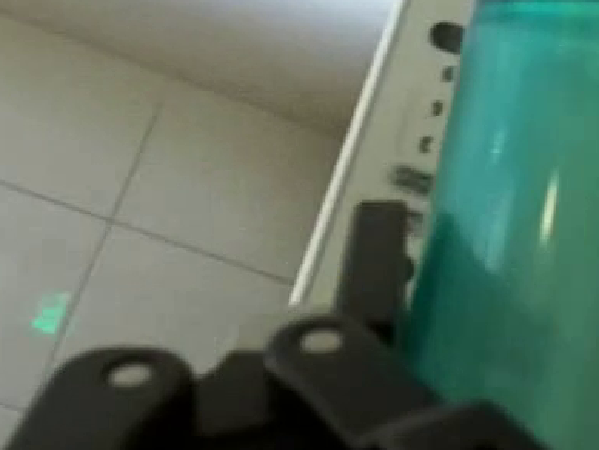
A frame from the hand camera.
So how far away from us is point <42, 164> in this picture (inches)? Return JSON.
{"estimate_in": 25.3}
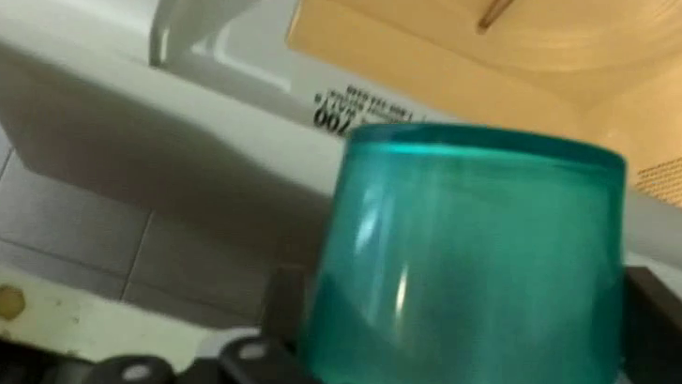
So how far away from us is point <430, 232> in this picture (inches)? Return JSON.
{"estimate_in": 5.2}
